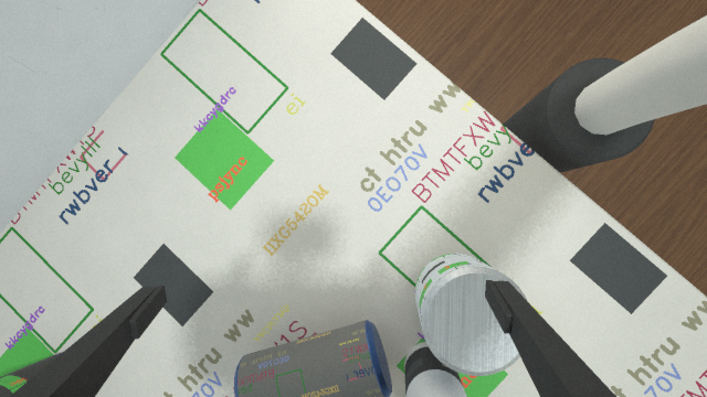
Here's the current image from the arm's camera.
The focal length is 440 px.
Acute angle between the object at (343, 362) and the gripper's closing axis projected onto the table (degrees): 16 degrees
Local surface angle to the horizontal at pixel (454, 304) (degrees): 0 degrees
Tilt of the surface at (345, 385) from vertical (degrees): 83 degrees
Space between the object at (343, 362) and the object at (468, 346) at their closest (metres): 0.041 m
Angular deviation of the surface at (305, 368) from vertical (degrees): 61 degrees
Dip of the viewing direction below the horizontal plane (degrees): 84 degrees
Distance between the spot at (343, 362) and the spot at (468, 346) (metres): 0.106 m
